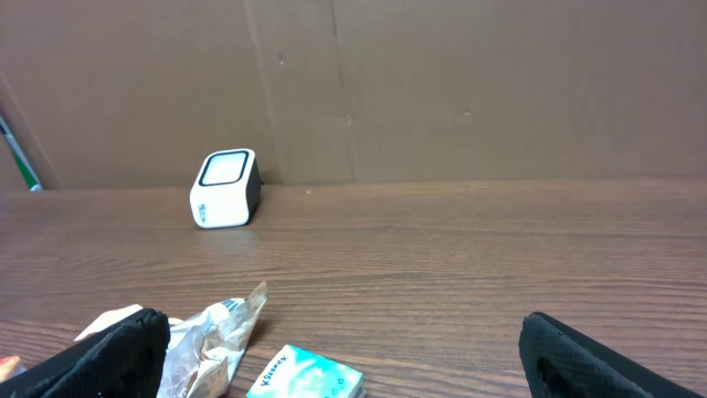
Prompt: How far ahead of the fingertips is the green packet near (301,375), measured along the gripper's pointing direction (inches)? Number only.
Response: 4.5

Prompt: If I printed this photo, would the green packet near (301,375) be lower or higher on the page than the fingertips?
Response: lower

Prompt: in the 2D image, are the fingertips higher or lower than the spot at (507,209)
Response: lower

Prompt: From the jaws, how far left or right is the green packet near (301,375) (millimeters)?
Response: left by 37

